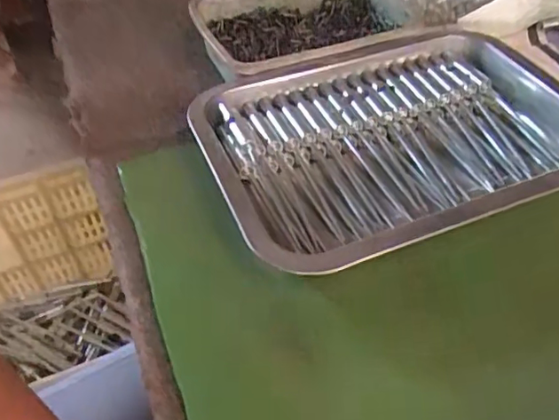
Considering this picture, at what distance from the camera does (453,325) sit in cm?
31.0

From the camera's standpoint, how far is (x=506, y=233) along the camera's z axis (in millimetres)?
340

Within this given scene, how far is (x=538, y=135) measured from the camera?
1.316 feet

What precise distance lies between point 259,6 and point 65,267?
0.653 meters

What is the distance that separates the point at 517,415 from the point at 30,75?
146.7cm

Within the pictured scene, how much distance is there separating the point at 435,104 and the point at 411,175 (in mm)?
65

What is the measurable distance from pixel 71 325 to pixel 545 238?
79.3 centimetres

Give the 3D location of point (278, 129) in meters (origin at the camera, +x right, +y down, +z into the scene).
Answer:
(-0.001, -0.058, 0.399)

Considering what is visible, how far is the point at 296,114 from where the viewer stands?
0.407m

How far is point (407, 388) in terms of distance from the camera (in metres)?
0.290

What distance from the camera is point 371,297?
0.321 meters

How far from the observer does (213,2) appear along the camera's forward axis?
0.501 meters

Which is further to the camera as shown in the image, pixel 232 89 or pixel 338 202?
pixel 232 89

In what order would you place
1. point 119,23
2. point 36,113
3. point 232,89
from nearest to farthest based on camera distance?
point 232,89
point 119,23
point 36,113

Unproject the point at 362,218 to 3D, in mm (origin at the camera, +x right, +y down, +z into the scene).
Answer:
(54, 6, 362)

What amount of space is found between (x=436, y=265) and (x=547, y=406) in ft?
0.313

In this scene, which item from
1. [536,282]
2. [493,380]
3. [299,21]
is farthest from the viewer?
[299,21]

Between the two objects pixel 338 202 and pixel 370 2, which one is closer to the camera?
pixel 338 202

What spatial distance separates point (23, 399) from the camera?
0.890ft

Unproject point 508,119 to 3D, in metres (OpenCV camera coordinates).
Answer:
(0.175, -0.069, 0.423)

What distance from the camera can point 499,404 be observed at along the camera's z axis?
0.282m

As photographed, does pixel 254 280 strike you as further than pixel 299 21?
No

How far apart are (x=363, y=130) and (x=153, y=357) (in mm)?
212
